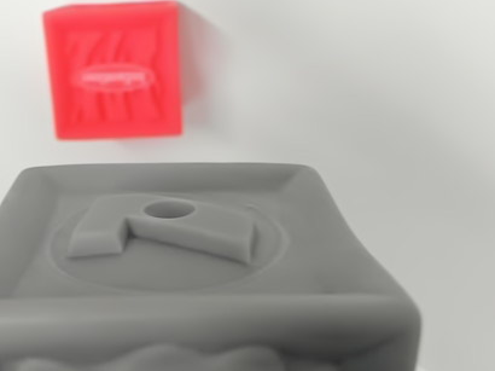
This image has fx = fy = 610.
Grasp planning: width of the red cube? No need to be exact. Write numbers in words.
Five centimetres.
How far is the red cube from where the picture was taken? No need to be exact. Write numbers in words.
Twenty-five centimetres.
